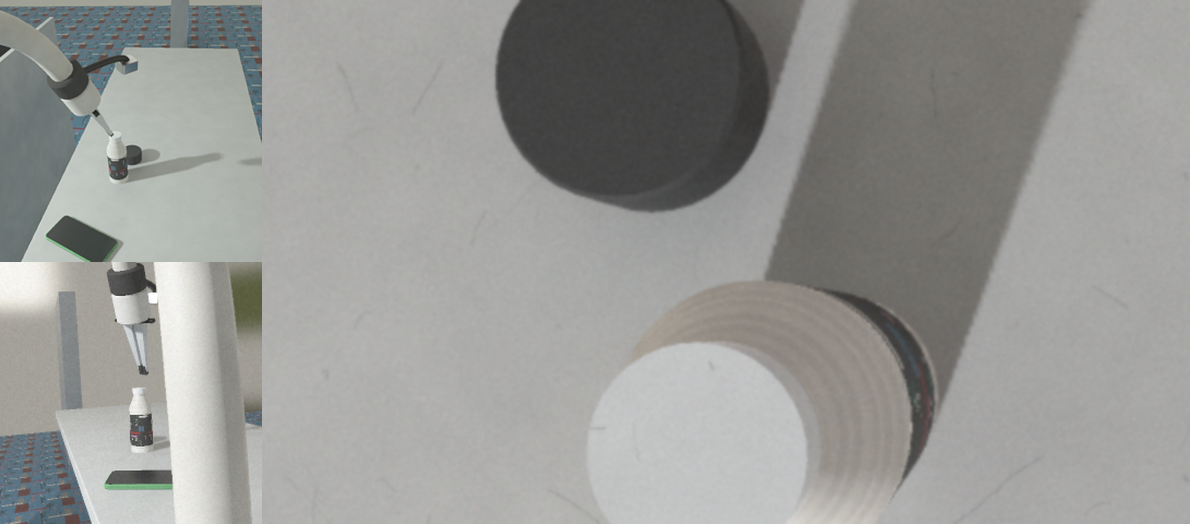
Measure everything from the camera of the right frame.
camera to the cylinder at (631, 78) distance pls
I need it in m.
Approx. 0.301 m
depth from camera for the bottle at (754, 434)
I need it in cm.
Approx. 18.0 cm
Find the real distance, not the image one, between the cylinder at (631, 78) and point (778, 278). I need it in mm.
Approx. 59 mm
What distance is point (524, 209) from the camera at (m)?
Approx. 0.337 m
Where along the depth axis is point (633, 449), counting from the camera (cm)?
Approx. 18.3 cm
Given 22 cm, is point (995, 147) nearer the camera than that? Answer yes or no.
No
